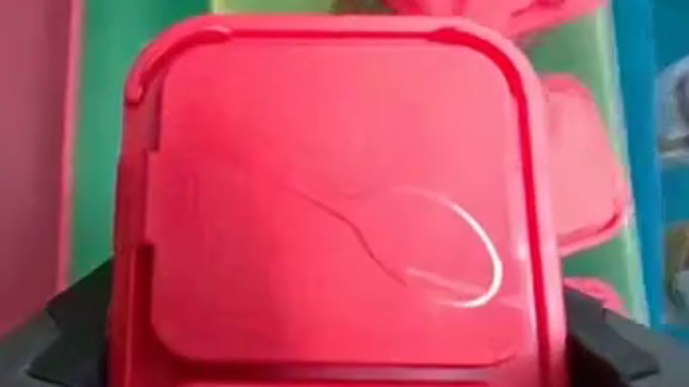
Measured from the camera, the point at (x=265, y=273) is 0.070 m away.
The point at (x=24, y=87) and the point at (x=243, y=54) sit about 0.181 m from each other.
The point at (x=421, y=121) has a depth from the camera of 0.076 m.
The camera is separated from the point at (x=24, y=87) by 0.220 m.
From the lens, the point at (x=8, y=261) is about 0.214 m away.
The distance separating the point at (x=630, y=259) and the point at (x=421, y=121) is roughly 0.159 m.
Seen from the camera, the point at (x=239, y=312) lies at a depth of 0.068 m.
